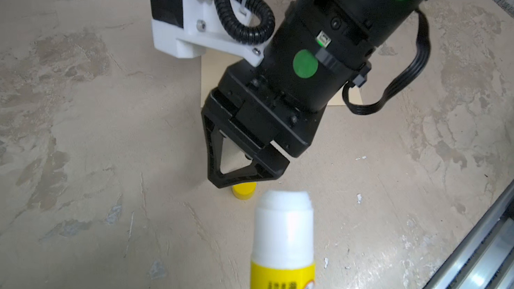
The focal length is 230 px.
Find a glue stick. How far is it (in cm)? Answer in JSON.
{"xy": [282, 255], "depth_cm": 7.8}
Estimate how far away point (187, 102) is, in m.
0.291
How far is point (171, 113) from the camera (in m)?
0.283
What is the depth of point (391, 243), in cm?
26.6
